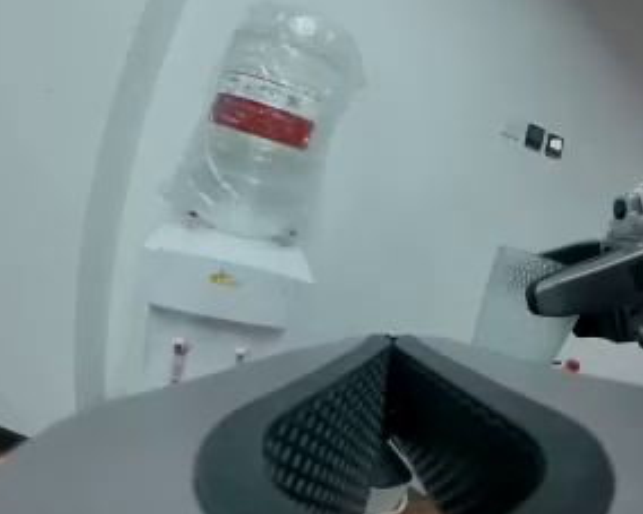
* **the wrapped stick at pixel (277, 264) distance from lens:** Not in frame
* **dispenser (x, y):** (211, 286)
